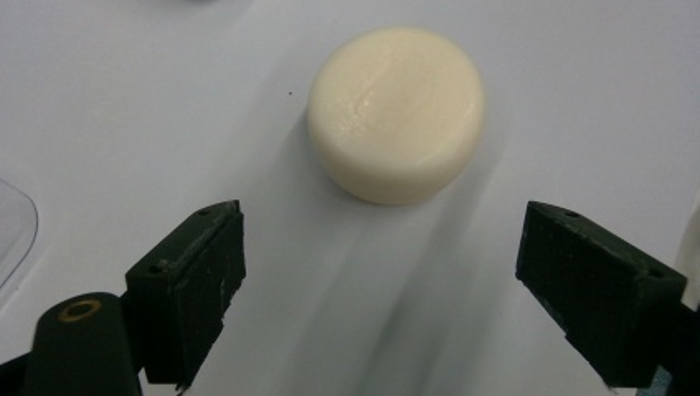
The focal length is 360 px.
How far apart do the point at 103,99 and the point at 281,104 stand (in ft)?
0.309

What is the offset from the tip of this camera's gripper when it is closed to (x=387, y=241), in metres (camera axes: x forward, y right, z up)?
(0.036, 0.006, -0.011)

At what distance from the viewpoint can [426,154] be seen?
11.9 cm

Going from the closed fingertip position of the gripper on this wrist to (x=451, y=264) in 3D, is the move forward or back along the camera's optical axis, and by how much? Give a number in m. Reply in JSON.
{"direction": "forward", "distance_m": 0.031}

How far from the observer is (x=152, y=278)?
63 millimetres

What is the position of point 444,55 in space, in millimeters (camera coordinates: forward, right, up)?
(128, 34, 51)

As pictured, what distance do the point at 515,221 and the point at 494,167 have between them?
25mm

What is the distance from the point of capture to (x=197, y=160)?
0.552 feet

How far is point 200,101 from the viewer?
6.98 inches

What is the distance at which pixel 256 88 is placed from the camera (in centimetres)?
17.7

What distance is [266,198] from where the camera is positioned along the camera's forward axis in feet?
0.526

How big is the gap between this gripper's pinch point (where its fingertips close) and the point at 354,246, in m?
0.040

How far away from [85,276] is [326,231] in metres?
0.109

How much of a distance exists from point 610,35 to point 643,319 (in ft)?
0.525

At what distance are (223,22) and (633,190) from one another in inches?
8.27

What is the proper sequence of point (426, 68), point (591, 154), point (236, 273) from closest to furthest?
point (236, 273)
point (426, 68)
point (591, 154)

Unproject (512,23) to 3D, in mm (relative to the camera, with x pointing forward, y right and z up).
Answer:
(175, 80, 86)

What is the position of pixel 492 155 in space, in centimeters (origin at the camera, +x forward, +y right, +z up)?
(15.6, 6.2, 1.9)

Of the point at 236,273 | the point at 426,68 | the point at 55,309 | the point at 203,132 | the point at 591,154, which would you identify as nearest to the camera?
the point at 55,309

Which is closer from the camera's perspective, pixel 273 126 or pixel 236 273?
pixel 236 273

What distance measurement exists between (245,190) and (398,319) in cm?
8.7

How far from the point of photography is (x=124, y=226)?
162 millimetres

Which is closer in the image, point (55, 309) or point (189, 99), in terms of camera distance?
point (55, 309)

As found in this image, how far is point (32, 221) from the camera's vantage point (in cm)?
16.5

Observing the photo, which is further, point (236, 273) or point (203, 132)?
point (203, 132)

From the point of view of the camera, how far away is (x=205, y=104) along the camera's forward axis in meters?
0.176

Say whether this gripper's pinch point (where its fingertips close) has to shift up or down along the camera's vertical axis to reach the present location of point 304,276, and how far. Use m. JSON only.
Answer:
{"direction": "down", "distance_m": 0.025}
